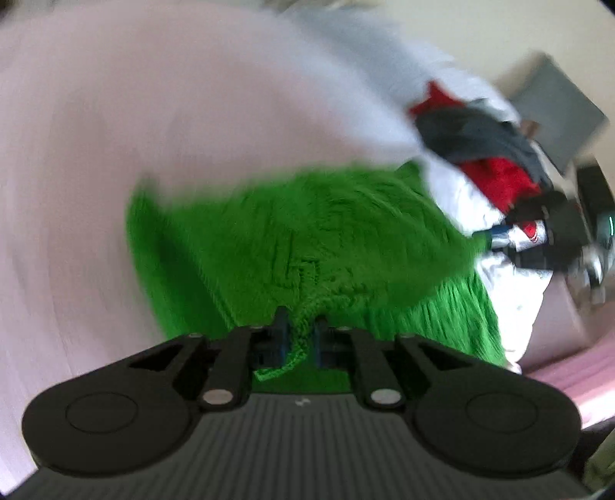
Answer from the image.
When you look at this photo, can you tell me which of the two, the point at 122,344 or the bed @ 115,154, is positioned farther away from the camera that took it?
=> The bed @ 115,154
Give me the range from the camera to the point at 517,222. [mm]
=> ~240mm
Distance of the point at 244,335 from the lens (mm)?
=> ~96mm
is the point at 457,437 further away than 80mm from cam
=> No
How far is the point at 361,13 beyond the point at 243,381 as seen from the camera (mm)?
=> ~760mm
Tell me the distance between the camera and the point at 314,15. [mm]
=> ~830mm
